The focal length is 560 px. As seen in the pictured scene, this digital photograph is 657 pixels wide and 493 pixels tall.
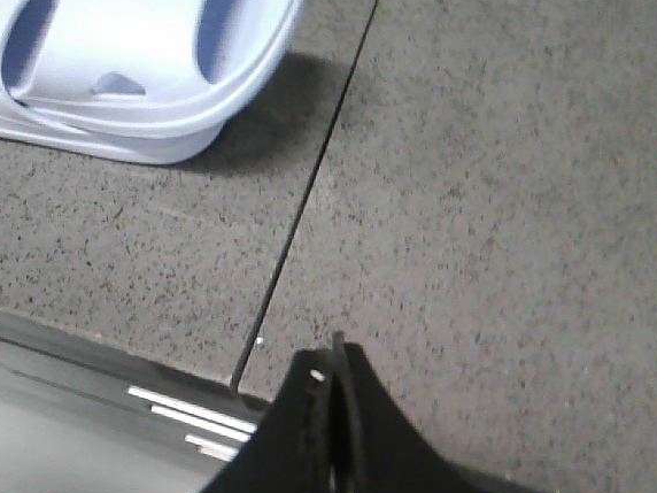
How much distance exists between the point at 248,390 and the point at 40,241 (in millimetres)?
151

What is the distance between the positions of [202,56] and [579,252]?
23.2 cm

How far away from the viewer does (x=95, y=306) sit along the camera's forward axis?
30.6 centimetres

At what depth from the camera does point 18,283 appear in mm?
312

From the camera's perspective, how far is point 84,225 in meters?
0.329

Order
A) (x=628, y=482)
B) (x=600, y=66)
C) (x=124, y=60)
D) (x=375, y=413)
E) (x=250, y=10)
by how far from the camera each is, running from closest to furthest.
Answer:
(x=375, y=413) < (x=628, y=482) < (x=124, y=60) < (x=250, y=10) < (x=600, y=66)

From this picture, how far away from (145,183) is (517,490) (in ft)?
0.859

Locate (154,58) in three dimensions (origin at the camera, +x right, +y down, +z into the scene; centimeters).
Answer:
(-8.7, -9.5, 28.3)

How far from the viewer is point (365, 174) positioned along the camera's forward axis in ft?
1.132

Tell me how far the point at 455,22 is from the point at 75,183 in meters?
0.281

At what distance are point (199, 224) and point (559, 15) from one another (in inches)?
11.66

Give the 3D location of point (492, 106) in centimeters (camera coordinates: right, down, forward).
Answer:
(10.6, -9.1, 37.0)

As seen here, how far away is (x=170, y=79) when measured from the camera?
11.16 inches

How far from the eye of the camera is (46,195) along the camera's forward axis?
0.339 m

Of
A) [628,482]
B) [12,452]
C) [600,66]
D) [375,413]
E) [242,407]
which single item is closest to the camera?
[375,413]

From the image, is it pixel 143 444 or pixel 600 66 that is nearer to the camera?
pixel 600 66

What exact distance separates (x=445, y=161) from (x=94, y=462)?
101.9 cm

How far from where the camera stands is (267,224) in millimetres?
329

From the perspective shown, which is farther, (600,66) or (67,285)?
(600,66)

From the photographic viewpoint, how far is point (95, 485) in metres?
1.075

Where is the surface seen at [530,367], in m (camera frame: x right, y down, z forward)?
(0.101, 0.061, 0.289)

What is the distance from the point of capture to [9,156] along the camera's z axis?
35.3 centimetres

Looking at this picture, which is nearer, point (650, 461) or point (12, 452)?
point (650, 461)
